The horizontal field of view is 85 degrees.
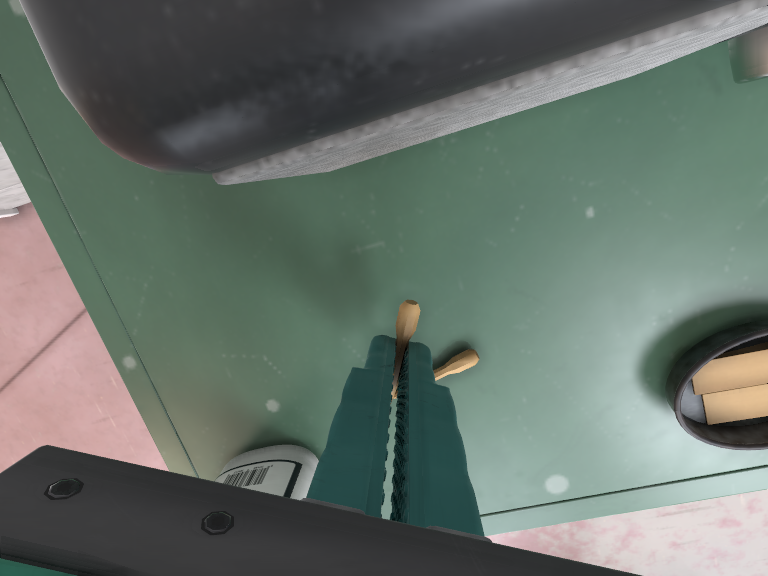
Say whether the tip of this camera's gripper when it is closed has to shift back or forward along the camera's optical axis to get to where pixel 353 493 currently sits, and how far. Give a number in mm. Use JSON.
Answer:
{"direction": "back", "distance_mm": 114}

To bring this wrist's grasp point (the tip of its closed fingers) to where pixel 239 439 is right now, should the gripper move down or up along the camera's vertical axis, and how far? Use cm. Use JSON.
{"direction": "down", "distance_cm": 6.0}

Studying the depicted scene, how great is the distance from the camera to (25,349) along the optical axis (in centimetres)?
120.1

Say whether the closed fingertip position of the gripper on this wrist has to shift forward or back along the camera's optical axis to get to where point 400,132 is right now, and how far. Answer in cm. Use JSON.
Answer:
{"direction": "back", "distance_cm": 11.6}

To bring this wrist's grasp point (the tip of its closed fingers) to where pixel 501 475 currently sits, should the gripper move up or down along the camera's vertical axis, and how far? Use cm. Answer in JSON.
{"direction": "down", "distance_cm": 7.9}

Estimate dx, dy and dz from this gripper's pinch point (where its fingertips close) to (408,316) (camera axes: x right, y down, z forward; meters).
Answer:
(0.005, -0.023, -0.017)

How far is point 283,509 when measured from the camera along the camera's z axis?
69 millimetres

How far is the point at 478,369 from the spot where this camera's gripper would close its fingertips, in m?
0.060

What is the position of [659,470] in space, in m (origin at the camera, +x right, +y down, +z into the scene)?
(0.163, 0.108, 0.250)

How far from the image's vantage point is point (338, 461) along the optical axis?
0.101 metres

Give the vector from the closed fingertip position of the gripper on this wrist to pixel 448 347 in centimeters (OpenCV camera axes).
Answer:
(3.0, -0.2, 3.3)

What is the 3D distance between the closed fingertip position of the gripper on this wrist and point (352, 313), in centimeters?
4.5

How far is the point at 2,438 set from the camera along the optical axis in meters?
1.300

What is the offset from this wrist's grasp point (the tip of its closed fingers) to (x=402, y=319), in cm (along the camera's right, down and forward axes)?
(0.2, -2.2, -1.5)

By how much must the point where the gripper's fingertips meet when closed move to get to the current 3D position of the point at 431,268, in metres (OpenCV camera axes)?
(0.019, -0.046, 0.020)

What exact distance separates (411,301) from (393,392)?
0.047 metres

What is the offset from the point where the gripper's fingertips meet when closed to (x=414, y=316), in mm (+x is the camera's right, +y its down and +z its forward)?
(7, -23, -16)

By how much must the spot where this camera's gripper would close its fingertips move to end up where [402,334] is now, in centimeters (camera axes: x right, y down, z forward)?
(0.2, -1.5, -1.3)
